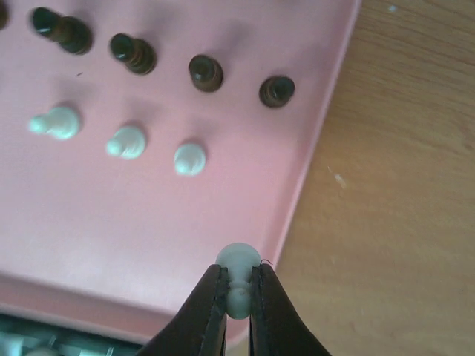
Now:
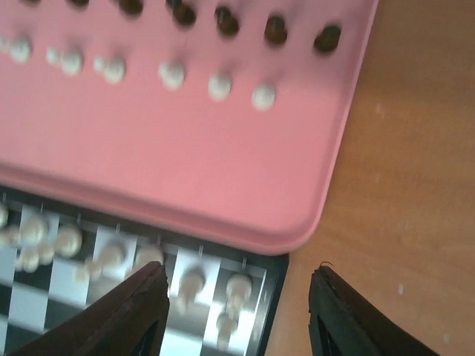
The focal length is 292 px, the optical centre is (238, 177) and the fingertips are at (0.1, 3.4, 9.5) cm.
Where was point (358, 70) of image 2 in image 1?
[320, 124]
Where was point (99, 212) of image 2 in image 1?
out of view
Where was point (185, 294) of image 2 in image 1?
out of view
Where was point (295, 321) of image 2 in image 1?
out of view
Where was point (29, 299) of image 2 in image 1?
out of view
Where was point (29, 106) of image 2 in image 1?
out of view
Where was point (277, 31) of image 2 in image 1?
[205, 83]
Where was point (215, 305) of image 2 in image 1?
out of view
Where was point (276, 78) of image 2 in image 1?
[207, 134]
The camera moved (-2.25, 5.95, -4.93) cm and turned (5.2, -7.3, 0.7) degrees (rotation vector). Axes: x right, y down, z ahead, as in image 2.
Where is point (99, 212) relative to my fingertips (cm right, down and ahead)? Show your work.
Same point in image 1: out of view, so can't triangulate
Estimated depth ~ 21.2 cm
Right of the camera = (x - centre x) * depth / focal length = (99 - 238) * 21.2 / 292 = -10.1 cm
Down from the camera = (y - centre y) * depth / focal length = (212 - 177) * 21.2 / 292 = 2.5 cm
From the fingertips = (right, down, depth) - fingertips = (-10.1, 2.5, 21.2) - (0.1, 3.4, 9.5) = (-10.2, -0.9, 11.7) cm
Between the fingers? no
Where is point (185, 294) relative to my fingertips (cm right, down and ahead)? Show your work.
Same point in image 1: out of view, so can't triangulate
Estimated depth ~ 18.4 cm
Right of the camera = (x - centre x) * depth / focal length = (185 - 238) * 18.4 / 292 = -3.3 cm
Down from the camera = (y - centre y) * depth / focal length = (294 - 177) * 18.4 / 292 = 7.4 cm
From the fingertips = (right, down, depth) - fingertips = (-3.3, 7.4, 18.4) - (0.1, 3.4, 9.5) = (-3.4, 4.0, 8.9) cm
Between the fingers? no
